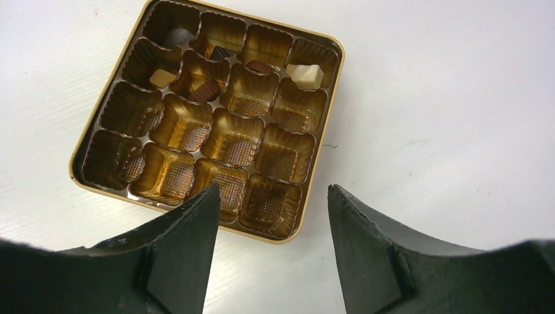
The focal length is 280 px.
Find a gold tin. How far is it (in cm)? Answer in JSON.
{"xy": [320, 131], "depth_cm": 22.6}
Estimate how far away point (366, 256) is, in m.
0.086
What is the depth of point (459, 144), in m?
0.287
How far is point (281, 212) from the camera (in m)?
0.253
